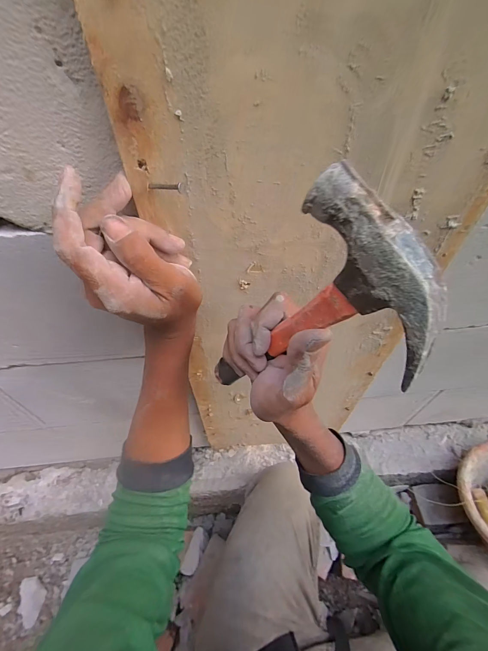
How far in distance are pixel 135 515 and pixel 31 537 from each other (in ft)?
2.36

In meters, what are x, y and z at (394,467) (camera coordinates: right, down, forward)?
(0.340, 0.322, 0.700)

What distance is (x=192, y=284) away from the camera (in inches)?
10.02

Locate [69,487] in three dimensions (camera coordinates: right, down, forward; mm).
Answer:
(-405, 377, 719)

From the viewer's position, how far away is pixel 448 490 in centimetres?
71.4

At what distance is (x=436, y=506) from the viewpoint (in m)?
0.71

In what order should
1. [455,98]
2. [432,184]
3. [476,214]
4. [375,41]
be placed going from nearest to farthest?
[375,41]
[455,98]
[432,184]
[476,214]

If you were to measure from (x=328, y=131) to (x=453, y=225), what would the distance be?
15.4cm

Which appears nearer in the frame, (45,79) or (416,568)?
(45,79)

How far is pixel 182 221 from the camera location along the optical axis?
25.9 centimetres

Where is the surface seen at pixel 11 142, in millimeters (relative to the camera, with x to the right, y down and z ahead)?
(-161, -127, 214)

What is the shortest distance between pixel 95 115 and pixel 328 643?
0.74 m

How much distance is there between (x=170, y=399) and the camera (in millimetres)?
315

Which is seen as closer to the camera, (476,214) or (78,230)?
(78,230)

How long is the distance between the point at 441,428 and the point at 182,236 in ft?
2.64

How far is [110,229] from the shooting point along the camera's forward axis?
21.9cm

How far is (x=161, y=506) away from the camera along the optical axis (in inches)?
13.27

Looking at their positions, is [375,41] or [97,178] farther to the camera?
[97,178]

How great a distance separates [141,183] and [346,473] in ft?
1.10

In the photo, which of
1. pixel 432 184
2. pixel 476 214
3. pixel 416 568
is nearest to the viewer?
pixel 432 184

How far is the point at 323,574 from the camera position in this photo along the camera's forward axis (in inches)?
25.86

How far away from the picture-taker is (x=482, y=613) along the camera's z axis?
0.26 m

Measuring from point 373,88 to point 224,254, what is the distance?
0.527 ft
